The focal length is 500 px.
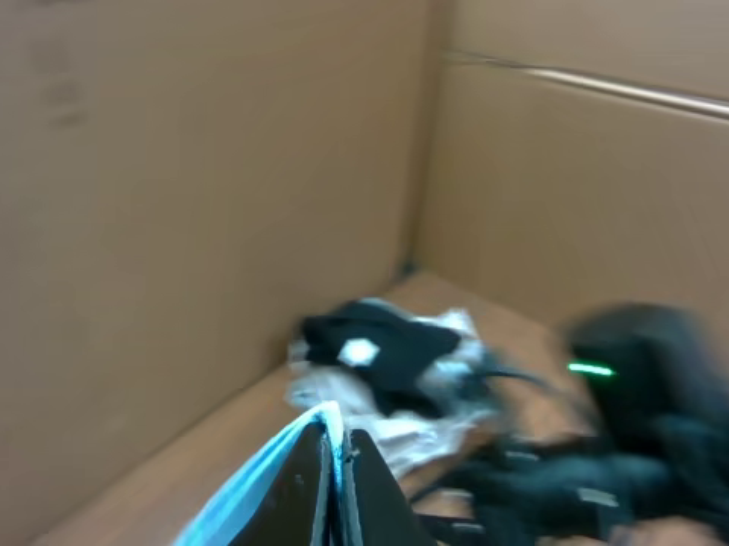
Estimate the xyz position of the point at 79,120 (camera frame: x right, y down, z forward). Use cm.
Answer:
(-26.0, -13.9, 43.6)

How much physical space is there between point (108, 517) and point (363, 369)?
40.0 centimetres

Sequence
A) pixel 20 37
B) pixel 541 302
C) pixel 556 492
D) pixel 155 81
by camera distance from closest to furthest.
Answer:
1. pixel 556 492
2. pixel 20 37
3. pixel 155 81
4. pixel 541 302

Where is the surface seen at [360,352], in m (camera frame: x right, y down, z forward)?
(-0.006, 0.109, 0.675)

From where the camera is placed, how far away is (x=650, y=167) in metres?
0.707

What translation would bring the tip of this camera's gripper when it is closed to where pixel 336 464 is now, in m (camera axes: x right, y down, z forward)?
(0.001, -0.002, -0.014)

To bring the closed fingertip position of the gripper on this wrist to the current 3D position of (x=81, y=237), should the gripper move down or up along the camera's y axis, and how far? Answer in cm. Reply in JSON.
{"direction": "up", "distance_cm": 7.1}

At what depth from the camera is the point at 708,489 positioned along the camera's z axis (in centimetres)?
25.4

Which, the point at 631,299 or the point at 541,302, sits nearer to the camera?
the point at 631,299

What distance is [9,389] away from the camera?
0.507 meters

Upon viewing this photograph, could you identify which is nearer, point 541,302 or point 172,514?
point 172,514

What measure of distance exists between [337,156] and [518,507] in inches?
22.43

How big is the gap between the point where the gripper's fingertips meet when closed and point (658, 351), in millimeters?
237

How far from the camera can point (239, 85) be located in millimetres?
555

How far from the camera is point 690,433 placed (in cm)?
26.6

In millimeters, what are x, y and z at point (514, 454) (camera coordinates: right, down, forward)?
(98, 119, 327)

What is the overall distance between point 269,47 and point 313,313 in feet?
1.581

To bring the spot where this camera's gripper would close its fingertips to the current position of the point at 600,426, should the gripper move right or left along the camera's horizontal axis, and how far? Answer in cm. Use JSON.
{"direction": "right", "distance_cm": 14.7}

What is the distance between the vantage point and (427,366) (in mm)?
691

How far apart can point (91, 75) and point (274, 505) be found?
478mm

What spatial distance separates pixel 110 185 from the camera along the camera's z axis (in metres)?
0.488

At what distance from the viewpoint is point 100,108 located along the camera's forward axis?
447 mm

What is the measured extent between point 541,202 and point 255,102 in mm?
506

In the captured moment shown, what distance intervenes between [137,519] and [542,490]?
573 mm

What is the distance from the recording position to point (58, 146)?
43.1 centimetres

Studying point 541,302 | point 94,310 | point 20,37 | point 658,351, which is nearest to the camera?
point 658,351
